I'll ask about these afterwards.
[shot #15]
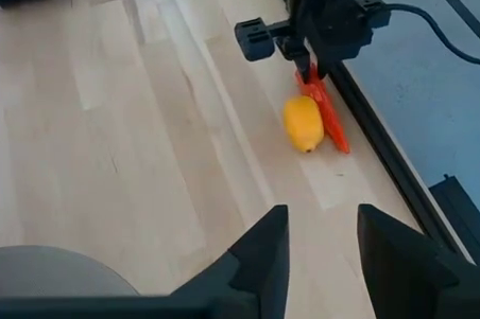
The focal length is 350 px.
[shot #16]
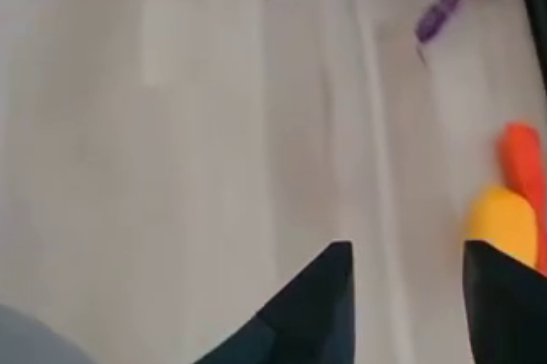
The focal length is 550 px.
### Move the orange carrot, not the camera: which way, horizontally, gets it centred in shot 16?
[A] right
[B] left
[B]

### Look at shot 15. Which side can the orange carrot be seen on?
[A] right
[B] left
[A]

